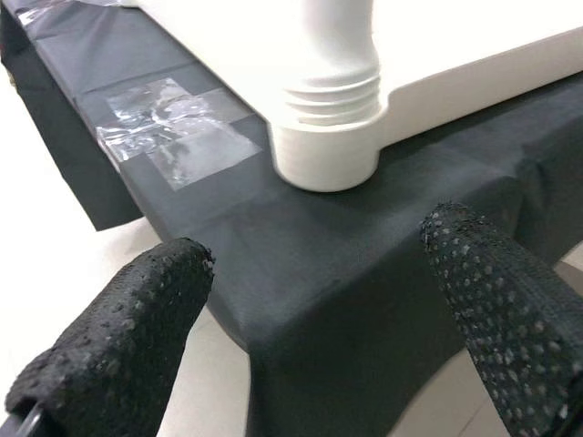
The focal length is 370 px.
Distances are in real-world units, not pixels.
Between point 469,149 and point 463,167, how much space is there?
1.8 centimetres

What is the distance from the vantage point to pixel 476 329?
0.077 meters

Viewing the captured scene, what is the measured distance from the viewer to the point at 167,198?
0.185 meters

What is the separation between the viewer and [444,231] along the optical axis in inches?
3.49

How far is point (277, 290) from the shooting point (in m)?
0.141

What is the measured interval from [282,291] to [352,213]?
2.03 inches

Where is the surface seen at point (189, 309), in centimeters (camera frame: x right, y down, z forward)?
(-2.6, 2.3, 8.8)

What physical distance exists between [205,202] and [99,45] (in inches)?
11.37

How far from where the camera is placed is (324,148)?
0.542 feet

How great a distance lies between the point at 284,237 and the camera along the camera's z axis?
0.529ft

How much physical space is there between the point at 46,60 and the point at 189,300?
39.5 centimetres

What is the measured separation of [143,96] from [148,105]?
1.6cm

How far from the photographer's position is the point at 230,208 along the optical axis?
177mm

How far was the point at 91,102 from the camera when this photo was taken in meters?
0.270

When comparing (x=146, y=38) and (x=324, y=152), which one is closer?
(x=324, y=152)

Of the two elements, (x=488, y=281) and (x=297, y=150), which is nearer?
(x=488, y=281)

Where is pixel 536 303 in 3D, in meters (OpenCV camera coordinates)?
(0.040, 0.015, 0.062)

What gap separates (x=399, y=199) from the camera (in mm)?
174

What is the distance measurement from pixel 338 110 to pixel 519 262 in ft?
0.342

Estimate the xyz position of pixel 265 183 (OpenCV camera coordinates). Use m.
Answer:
(-0.016, -0.015, 0.189)

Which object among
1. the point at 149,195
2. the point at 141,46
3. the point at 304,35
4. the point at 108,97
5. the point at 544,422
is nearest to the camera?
the point at 544,422

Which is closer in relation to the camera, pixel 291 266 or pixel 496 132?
pixel 291 266

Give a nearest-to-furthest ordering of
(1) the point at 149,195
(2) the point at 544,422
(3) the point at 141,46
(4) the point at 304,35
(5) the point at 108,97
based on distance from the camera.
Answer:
(2) the point at 544,422 → (4) the point at 304,35 → (1) the point at 149,195 → (5) the point at 108,97 → (3) the point at 141,46
